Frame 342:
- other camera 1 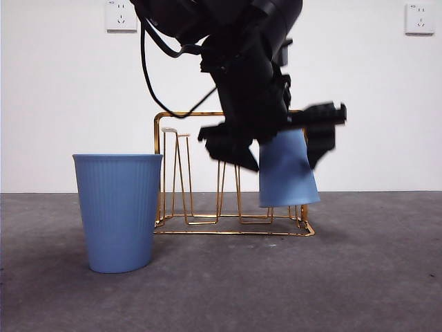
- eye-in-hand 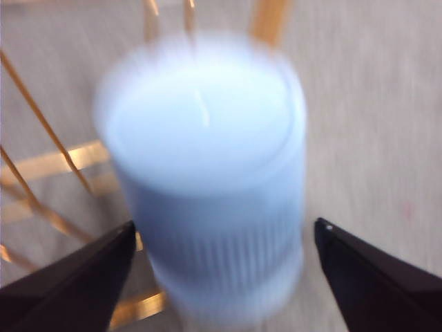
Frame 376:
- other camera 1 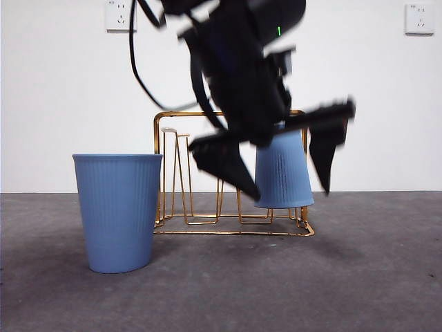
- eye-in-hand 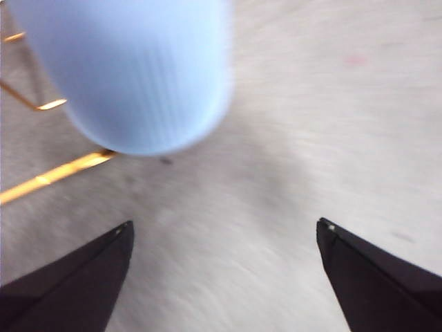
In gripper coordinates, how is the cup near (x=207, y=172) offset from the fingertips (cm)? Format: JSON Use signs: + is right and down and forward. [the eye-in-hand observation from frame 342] {"right_cm": -0.5, "down_cm": -3.9, "forward_cm": -3.2}
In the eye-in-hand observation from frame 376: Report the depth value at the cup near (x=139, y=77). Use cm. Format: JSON {"result_cm": 11.1}
